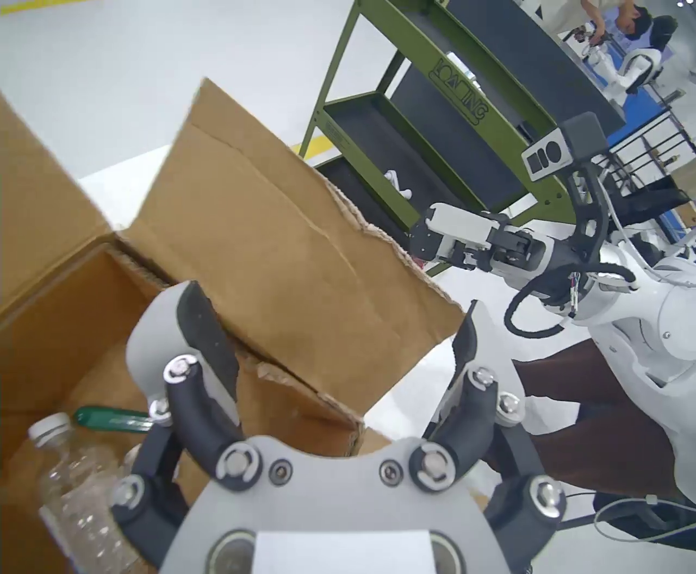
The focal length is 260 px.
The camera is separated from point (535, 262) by 21.7 centimetres.
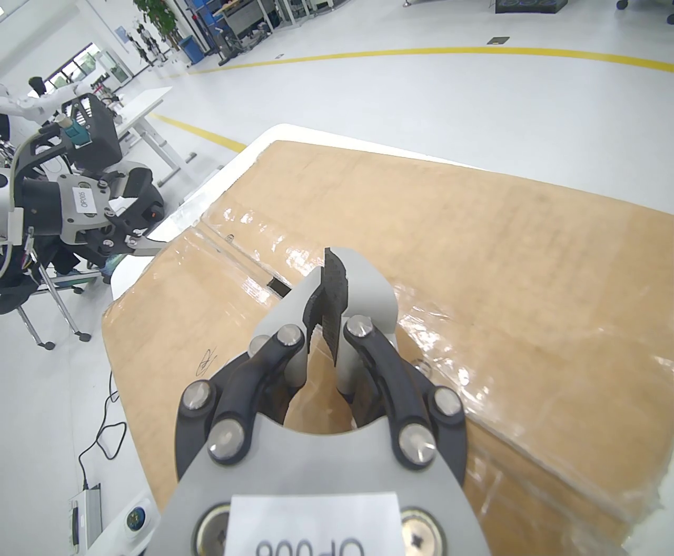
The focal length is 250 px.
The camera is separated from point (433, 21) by 207.1 centimetres.
